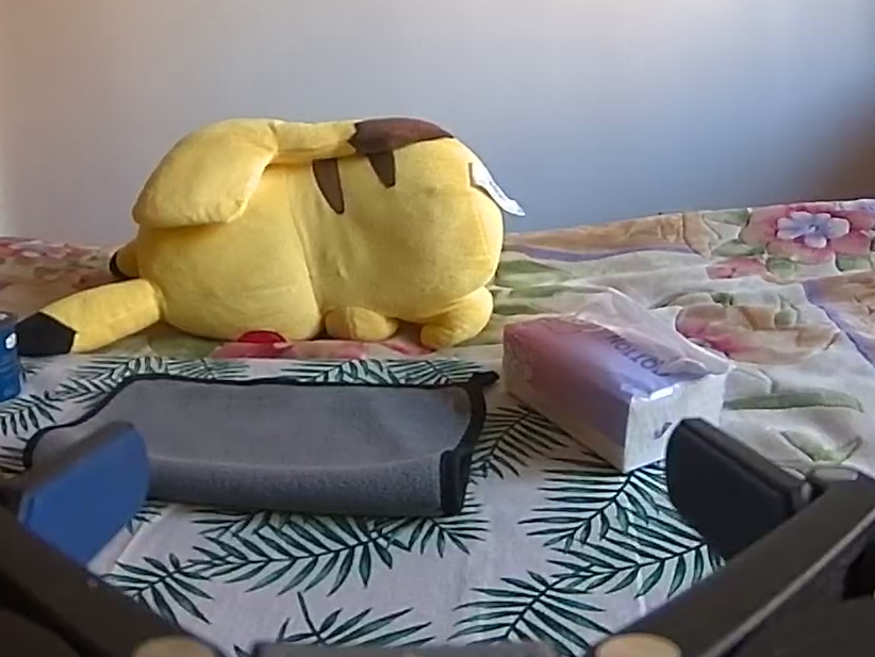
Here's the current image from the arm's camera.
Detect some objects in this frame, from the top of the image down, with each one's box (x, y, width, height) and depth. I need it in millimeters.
yellow plush toy: [18, 119, 503, 237]; 751 mm
gray folded cloth: [23, 374, 473, 142]; 508 mm

